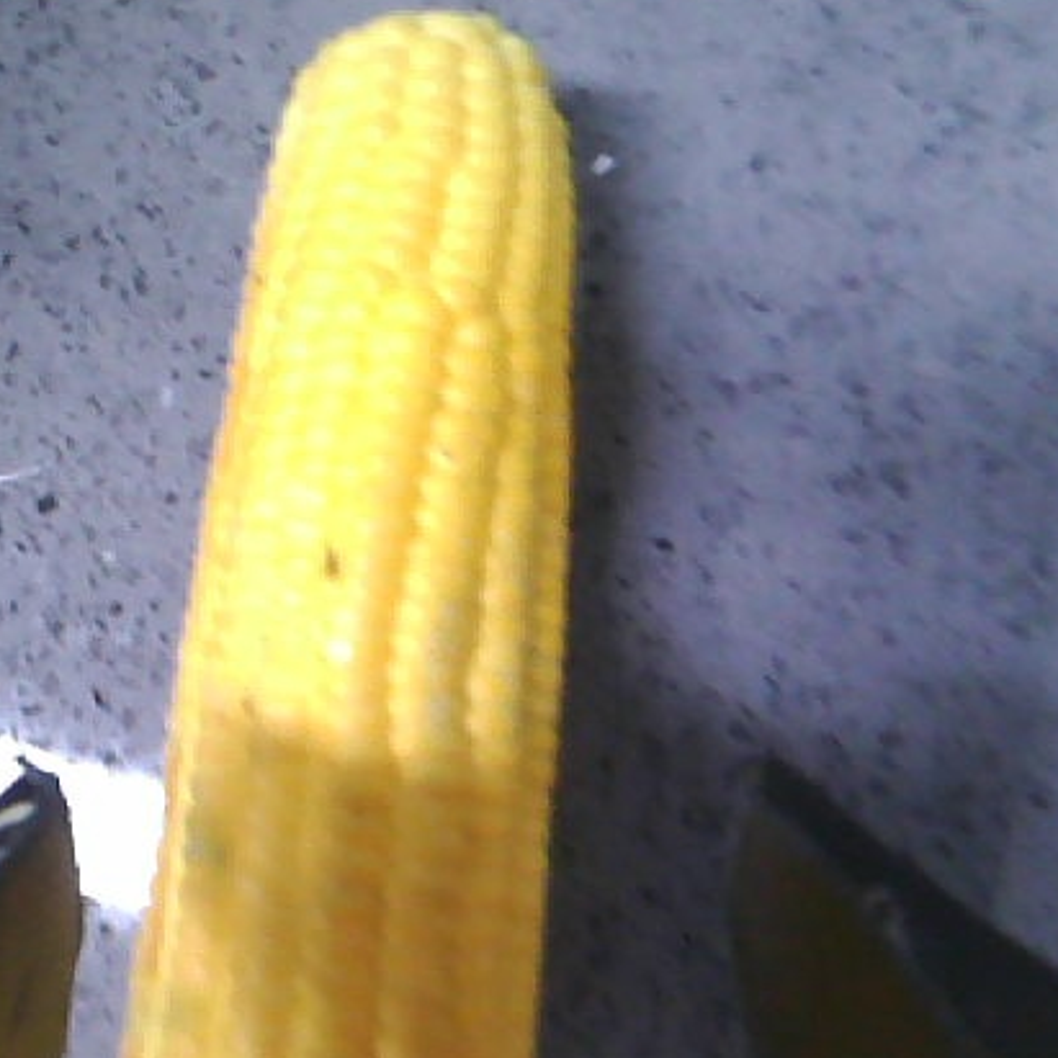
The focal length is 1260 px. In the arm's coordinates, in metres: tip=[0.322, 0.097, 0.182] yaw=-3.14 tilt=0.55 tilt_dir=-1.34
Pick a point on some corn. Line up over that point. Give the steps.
Corn: pixel (377, 593)
Spot straight below the gripper: (431, 835)
Gap right in the picture ≈ -0.005 m
Gap up in the picture ≈ 0.027 m
Picture right, in the arm's axes = (cos(yaw), sin(yaw)) = (cos(-3.14), sin(-3.14)) = (-1.000, -0.002)
Picture up, in the arm's axes = (-sin(yaw), cos(yaw)) = (0.002, -1.000)
Move = gap right × picture right + gap up × picture up = -0.005 × (-1.000, -0.002) + 0.027 × (0.002, -1.000) = (0.005, -0.027) m
Goal = tip + move = (0.322, 0.097) + (0.005, -0.027) = (0.327, 0.070) m
Distance to move = √(0.005² + (-0.027)²) = 0.027 m
Lined up to begin with (within 0.02 m)? 0.027 ≥ 0.02, so no
